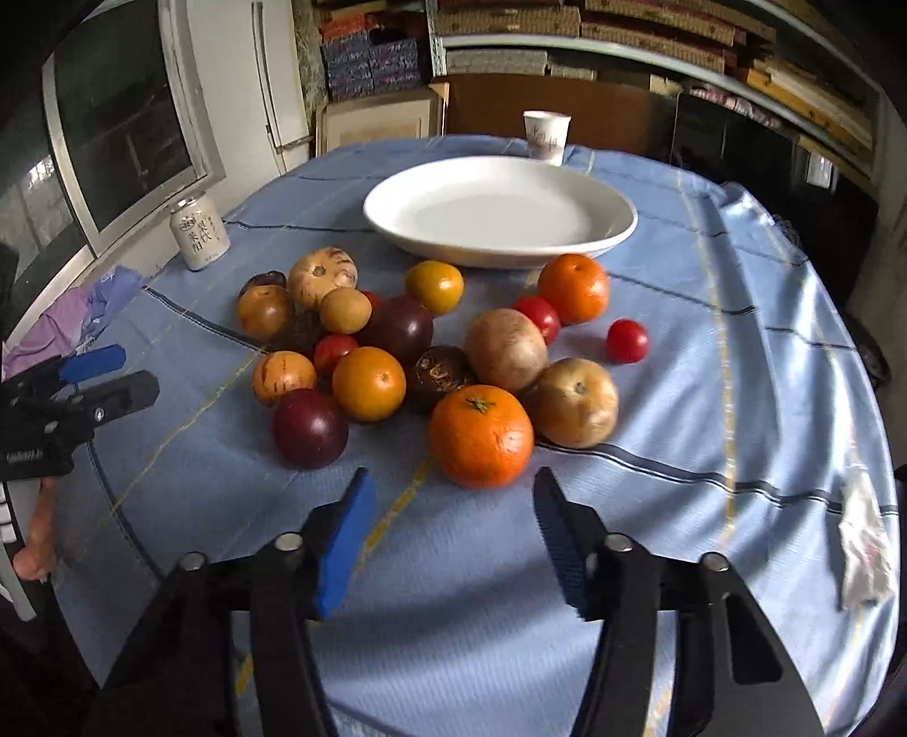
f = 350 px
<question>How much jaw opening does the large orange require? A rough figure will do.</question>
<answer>44 mm</answer>
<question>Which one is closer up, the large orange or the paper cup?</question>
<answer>the large orange</answer>
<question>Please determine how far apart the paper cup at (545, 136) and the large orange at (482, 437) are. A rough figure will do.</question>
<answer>495 mm</answer>
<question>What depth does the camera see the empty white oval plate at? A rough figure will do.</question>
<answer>332 mm</answer>
